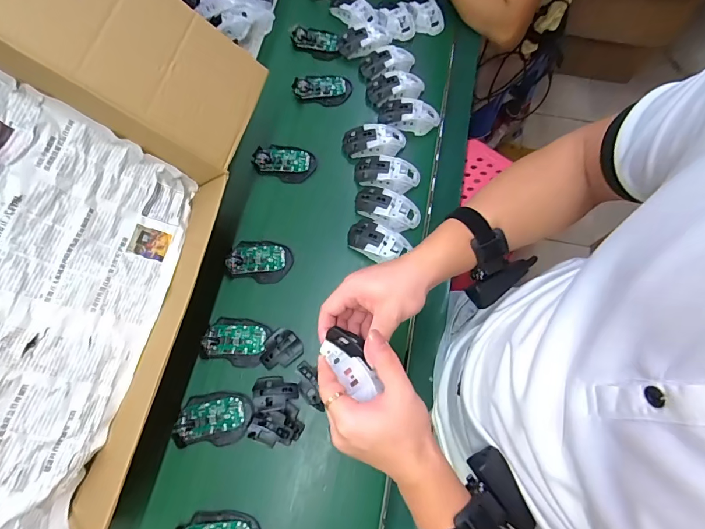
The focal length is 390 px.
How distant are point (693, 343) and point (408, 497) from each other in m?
0.244

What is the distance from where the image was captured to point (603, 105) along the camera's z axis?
158.1cm

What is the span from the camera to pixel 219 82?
53.1 cm

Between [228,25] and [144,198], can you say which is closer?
[144,198]

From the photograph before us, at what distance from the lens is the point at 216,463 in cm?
63.2

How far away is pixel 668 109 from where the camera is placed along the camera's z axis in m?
0.292

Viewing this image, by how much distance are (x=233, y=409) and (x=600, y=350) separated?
0.490 metres

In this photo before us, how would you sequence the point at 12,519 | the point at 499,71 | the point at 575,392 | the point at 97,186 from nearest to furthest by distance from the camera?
the point at 575,392 → the point at 12,519 → the point at 97,186 → the point at 499,71

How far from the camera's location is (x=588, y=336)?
11.06 inches

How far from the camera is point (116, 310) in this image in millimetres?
516

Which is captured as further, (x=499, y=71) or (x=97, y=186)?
(x=499, y=71)

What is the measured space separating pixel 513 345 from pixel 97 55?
55.6 cm

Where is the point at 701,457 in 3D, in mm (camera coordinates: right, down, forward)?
(174, 96, 193)

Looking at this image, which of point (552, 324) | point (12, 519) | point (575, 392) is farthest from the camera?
point (12, 519)

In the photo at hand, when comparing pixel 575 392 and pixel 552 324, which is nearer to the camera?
pixel 575 392

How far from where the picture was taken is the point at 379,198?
2.157 ft

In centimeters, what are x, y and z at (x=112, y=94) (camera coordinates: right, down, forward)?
(-28.4, -20.2, 45.9)

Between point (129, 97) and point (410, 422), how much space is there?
48.7cm

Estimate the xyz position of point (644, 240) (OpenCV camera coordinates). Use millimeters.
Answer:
(191, -16, 253)

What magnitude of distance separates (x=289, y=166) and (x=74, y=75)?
0.343m

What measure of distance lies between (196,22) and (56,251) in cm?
34.5

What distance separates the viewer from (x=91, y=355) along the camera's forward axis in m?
0.491

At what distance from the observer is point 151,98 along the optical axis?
1.598 feet
